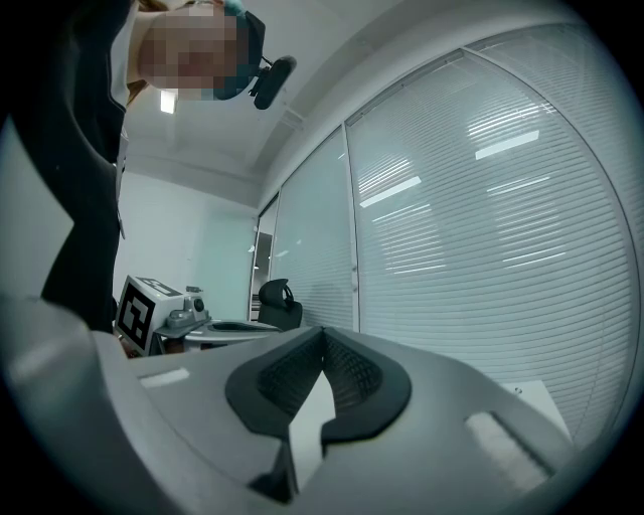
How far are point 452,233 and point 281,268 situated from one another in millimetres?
1230

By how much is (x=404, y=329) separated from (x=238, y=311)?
2203 millimetres

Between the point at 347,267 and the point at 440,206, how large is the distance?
1.571 ft

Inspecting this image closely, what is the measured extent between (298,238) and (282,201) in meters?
0.714

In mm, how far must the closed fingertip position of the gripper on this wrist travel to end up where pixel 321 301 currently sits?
779

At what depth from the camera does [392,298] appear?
1.803 ft

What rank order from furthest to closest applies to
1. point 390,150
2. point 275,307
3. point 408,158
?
point 275,307
point 390,150
point 408,158

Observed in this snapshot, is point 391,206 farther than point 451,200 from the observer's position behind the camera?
Yes

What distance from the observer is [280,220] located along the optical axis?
5.089ft

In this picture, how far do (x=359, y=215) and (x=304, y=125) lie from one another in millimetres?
1895

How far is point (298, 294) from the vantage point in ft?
3.448

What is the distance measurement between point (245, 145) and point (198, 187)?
3.503 feet

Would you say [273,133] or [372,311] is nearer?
[372,311]

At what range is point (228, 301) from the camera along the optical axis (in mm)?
1915

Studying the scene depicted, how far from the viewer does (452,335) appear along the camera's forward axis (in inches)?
14.13

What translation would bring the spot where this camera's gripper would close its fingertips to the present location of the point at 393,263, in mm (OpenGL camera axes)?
(283, 22, -468)

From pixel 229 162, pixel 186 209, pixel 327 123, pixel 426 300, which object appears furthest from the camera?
pixel 229 162

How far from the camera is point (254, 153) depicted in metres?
2.186

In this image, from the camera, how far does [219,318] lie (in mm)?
1785

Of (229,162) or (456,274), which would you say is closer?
(456,274)

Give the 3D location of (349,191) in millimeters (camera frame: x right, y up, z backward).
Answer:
(143, 364, -823)

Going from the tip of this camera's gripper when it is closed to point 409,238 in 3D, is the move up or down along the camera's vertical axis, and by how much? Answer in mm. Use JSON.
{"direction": "up", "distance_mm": 117}

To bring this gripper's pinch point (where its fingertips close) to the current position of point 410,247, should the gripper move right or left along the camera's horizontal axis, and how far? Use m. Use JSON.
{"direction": "right", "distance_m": 0.331}

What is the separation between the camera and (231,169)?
2.271 m

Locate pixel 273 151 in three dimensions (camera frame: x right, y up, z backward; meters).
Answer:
(-0.910, 1.849, -2.321)

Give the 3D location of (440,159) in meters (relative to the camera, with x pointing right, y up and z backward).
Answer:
(0.464, 0.386, -0.463)

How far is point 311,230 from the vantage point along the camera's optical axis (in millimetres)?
1064
